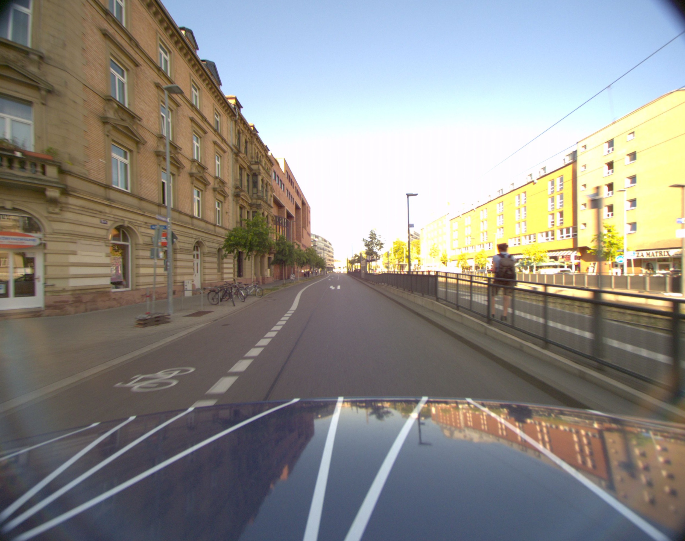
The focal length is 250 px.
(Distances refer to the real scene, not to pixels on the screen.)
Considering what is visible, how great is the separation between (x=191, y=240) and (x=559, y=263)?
150ft

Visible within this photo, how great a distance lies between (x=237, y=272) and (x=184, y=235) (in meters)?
8.75

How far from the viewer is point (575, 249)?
123ft

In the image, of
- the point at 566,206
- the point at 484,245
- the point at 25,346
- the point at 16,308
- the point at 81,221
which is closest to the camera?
the point at 25,346

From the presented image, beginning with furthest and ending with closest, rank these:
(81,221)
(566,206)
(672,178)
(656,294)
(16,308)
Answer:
1. (566,206)
2. (672,178)
3. (656,294)
4. (81,221)
5. (16,308)

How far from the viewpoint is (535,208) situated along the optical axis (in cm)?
4484

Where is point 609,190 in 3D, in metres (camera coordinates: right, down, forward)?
(35.87, -10.68, 33.86)

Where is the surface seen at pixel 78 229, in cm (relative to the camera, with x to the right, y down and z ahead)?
(-1010, -155, 946)

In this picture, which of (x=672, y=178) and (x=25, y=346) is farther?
(x=672, y=178)

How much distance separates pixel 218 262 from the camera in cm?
2074

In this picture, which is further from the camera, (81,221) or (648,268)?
(648,268)

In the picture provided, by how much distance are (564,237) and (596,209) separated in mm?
48183

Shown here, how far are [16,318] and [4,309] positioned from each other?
521 mm

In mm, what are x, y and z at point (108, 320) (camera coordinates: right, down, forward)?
(-8316, 1785, 8752)

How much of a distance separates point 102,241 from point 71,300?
2.62m

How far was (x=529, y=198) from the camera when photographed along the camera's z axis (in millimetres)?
46089

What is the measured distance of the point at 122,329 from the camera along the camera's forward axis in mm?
7502

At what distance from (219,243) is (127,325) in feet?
43.0

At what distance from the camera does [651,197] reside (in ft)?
89.9

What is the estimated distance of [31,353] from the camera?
5399mm

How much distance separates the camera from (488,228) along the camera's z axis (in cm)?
5938

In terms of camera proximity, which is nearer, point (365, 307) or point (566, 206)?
point (365, 307)

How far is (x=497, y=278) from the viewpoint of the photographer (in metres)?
5.26
